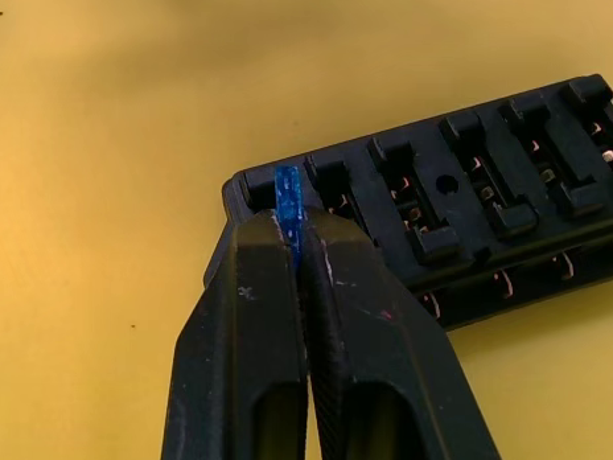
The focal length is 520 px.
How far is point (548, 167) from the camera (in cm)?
11.7
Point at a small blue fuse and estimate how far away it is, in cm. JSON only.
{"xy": [288, 183], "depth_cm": 10.1}
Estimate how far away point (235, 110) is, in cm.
15.2
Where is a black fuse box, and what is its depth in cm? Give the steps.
Pixel: (500, 205)
Edge pixels: (423, 121), (479, 319)
Size in the image = sqrt((479 - 423)**2 + (319 - 121)**2) = 206 px
Physical size ~ 4.7 cm
Depth = focal length * physical size / size in the image = 520 * 4.7 / 206 = 11.9 cm
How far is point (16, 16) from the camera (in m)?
0.172
